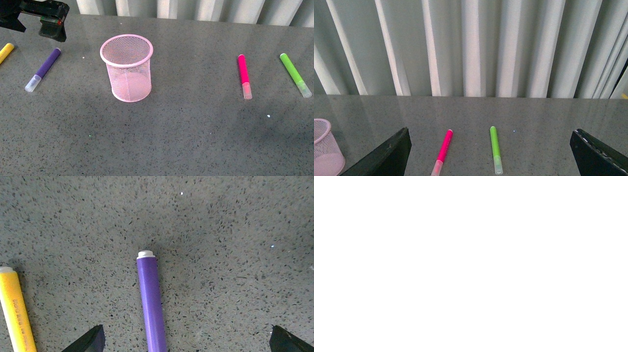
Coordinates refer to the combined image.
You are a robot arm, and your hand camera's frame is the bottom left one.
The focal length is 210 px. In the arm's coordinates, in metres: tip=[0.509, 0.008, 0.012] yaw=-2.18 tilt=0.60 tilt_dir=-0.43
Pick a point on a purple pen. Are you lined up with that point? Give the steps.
Purple pen: at (152, 326)
Where the gripper would land if lowered straight down: (185, 321)
Error right in the picture ≈ -0.026 m
Error up in the picture ≈ -0.003 m
Picture right, in the arm's axes = (cos(yaw), sin(yaw)) = (cos(-2.18), sin(-2.18)) = (-0.572, -0.820)
Picture up, in the arm's axes = (-sin(yaw), cos(yaw)) = (0.820, -0.572)
Move = error right * picture right + error up * picture up = -0.026 * (-0.572, -0.820) + (-0.003) * (0.820, -0.572) = (0.012, 0.023) m
Goal = tip + move = (0.509, 0.008) + (0.012, 0.023) = (0.521, 0.031) m
Length of the move = sqrt(0.012^2 + 0.023^2) = 0.026 m
Lined up (within 0.02 m)? 0.026 >= 0.02, so no
